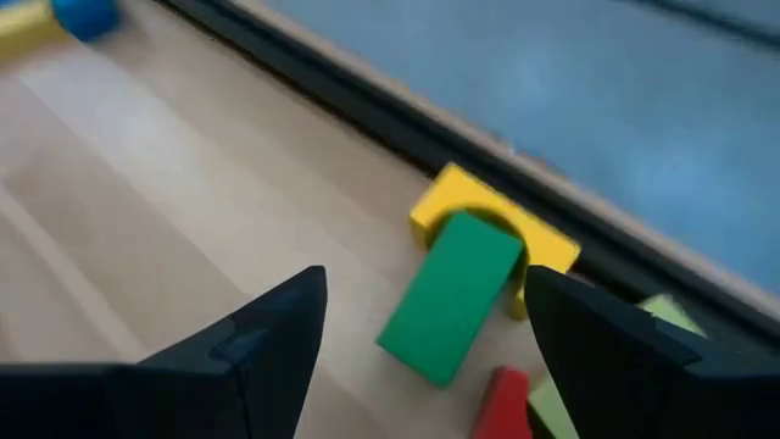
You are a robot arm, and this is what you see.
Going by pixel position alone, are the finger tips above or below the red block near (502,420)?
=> above
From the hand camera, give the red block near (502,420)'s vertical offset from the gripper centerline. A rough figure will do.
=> down by 0.05 m
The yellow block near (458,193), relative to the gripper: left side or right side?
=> right
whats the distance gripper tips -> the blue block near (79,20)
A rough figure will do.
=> around 0.29 m
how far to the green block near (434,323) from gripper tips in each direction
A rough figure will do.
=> right by 0.01 m, then down by 0.03 m, then forward by 0.02 m
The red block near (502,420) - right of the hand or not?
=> yes
